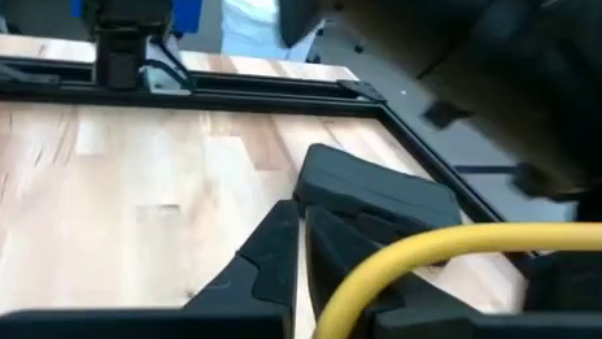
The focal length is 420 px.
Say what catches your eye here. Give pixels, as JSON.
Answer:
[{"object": "yellow cord", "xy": [417, 253]}]

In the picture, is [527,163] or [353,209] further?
[353,209]

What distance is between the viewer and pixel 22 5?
7.249 feet

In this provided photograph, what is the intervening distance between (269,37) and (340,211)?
130.1cm

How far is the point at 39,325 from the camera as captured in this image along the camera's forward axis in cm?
3.3

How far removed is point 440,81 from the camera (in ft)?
0.48

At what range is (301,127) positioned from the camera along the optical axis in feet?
1.80

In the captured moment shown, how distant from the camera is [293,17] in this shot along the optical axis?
0.17 m

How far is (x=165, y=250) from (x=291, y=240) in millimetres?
272

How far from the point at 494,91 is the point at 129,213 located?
300 millimetres

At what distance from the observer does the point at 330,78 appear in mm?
682

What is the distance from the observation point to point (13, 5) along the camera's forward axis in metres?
2.17

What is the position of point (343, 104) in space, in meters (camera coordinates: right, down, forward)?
(0.058, -0.092, 0.599)

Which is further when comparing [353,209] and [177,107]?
[177,107]

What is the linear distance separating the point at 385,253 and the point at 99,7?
0.42 meters

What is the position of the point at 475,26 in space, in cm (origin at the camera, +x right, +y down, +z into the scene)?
(5.3, -4.4, 13.2)

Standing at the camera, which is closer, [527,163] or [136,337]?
[136,337]

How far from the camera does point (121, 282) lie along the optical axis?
29.4cm
